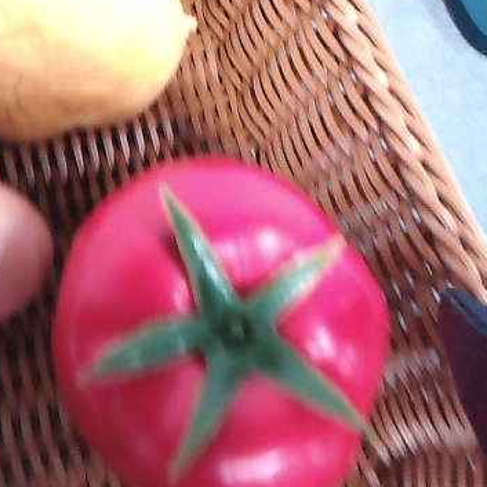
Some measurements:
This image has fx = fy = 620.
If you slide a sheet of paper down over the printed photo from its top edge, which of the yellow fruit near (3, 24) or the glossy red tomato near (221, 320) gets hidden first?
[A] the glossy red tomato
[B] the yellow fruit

[B]

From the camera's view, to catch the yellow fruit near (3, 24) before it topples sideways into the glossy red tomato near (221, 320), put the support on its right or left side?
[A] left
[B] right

[B]

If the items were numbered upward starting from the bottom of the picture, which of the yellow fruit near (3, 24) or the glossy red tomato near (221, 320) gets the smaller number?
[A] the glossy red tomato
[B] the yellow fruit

[A]

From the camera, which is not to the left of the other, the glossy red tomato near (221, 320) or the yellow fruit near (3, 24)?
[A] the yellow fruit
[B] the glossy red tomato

[B]

